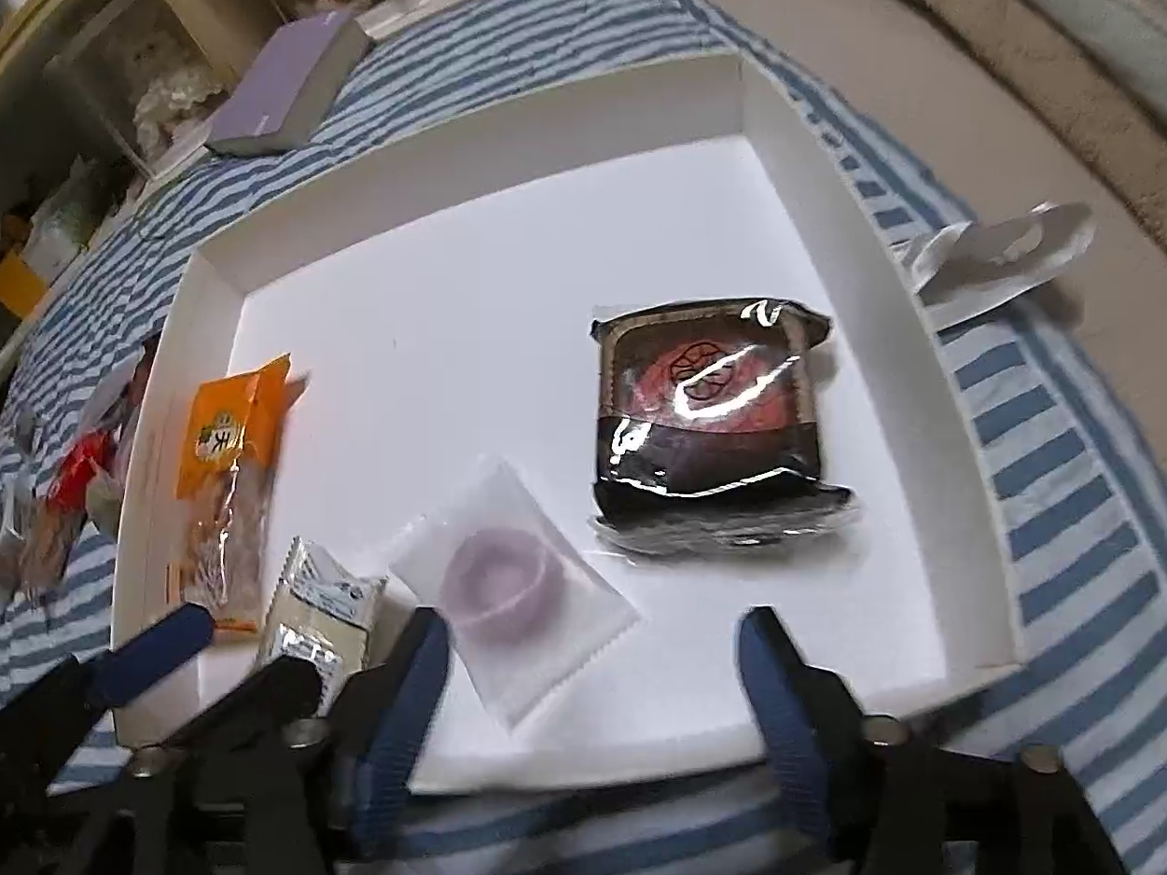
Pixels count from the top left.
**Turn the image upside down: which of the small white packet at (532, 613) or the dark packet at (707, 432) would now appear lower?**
the dark packet

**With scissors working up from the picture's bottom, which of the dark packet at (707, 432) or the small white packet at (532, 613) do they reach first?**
the small white packet

